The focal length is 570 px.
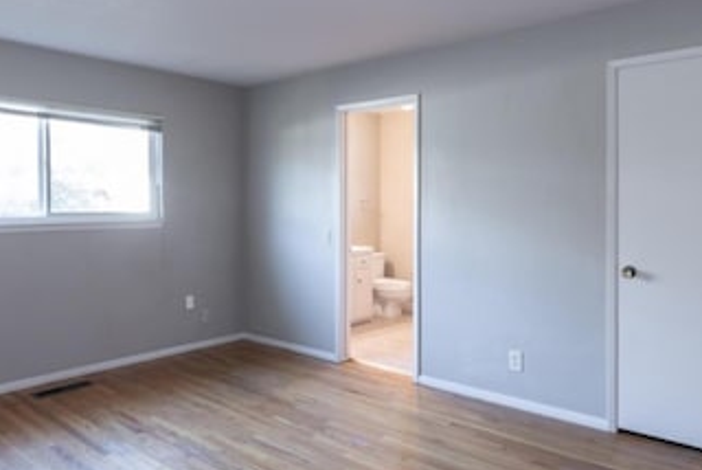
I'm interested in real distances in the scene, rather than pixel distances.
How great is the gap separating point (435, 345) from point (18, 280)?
9.68 ft

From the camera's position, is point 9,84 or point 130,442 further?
point 9,84

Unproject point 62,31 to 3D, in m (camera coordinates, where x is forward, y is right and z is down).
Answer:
(3.64, -1.87, -1.32)

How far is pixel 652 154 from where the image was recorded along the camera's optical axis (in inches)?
121

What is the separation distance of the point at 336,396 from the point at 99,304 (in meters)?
2.00

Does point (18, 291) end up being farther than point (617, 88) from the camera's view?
Yes

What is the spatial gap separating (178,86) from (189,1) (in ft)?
6.19

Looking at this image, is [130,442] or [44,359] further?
[44,359]

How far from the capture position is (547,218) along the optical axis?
3.46 metres

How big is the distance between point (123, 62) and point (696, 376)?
4394mm

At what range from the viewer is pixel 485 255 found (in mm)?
3759

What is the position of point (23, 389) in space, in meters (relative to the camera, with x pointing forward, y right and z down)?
(3.98, -2.27, 1.06)

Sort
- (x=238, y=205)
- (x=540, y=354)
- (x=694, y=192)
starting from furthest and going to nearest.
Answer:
(x=238, y=205) > (x=540, y=354) > (x=694, y=192)

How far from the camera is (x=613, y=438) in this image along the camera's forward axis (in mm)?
3211

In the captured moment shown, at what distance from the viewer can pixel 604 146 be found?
3.22 metres

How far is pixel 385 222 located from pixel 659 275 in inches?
173

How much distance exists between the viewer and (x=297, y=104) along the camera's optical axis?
4.94m

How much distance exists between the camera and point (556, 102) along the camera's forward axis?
3.41 m

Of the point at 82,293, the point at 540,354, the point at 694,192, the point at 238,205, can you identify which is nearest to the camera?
the point at 694,192

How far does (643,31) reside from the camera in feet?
10.1

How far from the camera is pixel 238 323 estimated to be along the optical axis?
5.48 metres

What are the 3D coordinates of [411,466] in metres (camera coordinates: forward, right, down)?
(2.89, 0.30, 1.14)

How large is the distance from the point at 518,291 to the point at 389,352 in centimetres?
176
